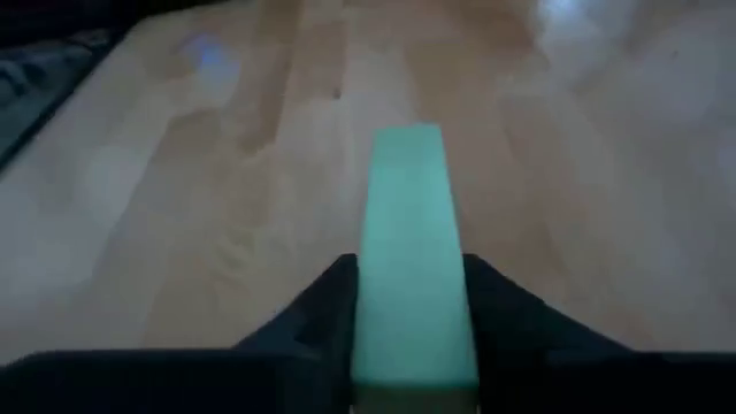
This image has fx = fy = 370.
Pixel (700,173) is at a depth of 6.1 inches.
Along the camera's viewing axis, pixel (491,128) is 7.8 inches out.
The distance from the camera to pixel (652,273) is 5.2 inches.
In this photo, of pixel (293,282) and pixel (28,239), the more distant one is pixel (28,239).
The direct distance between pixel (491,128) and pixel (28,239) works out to 10.5 inches.
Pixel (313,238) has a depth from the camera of 6.8 inches.
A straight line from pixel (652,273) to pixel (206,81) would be 12.3 inches long.
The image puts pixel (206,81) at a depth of 11.8 inches.
